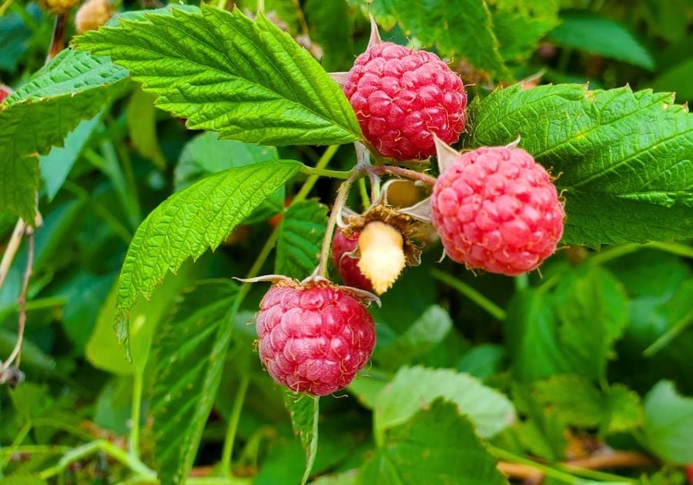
estimated depth of pixel (232, 64)	0.156 m
depth of pixel (437, 24)	0.191 m
measured depth of the fruit stem at (334, 218)	0.152 m
the green leaf at (229, 76) distance from viewpoint	0.157 m
camera-to-raspberry at (497, 210) distance	0.137 m
depth to pixel (218, 302)	0.199 m
sensor-to-pixel (468, 206) distance	0.137 m
measured distance the green leaf at (229, 76) to the raspberry at (497, 210)	0.050 m
